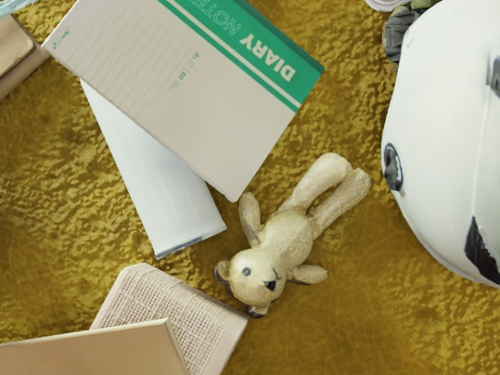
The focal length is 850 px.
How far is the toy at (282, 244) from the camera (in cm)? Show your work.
Edges: (331, 153), (251, 317)
Actual size ~ 15.4 cm
Apparent size = sqrt((331 - 251)**2 + (317 - 153)**2) = 182 px
Distance = focal length * actual size / apparent size = 850 * 15.4 / 182 = 71.9 cm
